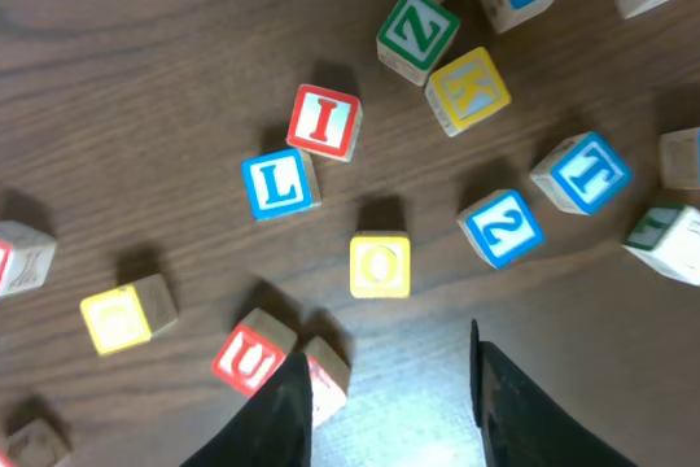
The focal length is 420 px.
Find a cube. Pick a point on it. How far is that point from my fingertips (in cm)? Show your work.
Where the fingertips would meet: pixel (381, 386), depth: about 9.5 cm
Cube: pixel (581, 175), depth: about 20.2 cm
Forward = object depth - fingertip depth = 20.2 - 9.5 = 10.7 cm
Right of the fingertips: about 9.6 cm
Down from the fingertips: about -6.2 cm
Total distance = sqrt(forward^2 + right^2 + down^2) = sqrt(10.7^2 + 9.6^2 + (-6.2)^2) = 15.7 cm
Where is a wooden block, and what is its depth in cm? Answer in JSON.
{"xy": [13, 251], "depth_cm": 21.3}
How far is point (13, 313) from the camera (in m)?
0.247
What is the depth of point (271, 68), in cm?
23.0
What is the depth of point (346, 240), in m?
0.239
